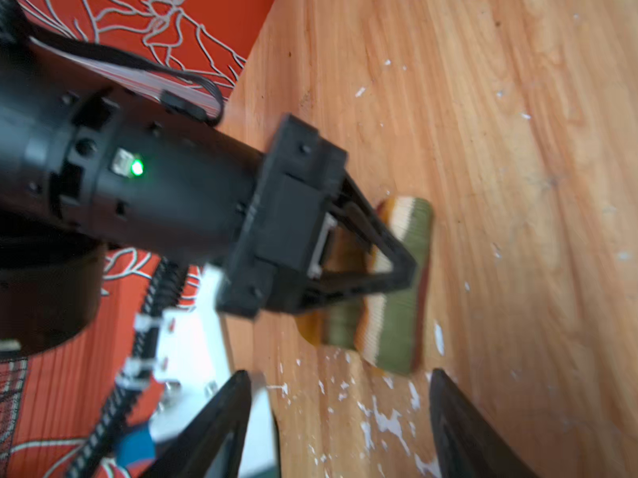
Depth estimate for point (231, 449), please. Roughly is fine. Its depth is about 9 cm.
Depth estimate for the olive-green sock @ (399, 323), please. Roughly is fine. Its depth is about 16 cm.
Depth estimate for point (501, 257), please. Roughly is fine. Its depth is about 13 cm.
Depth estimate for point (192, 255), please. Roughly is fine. Its depth is about 11 cm.
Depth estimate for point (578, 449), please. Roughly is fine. Its depth is about 10 cm.
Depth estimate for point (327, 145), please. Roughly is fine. Its depth is about 10 cm.
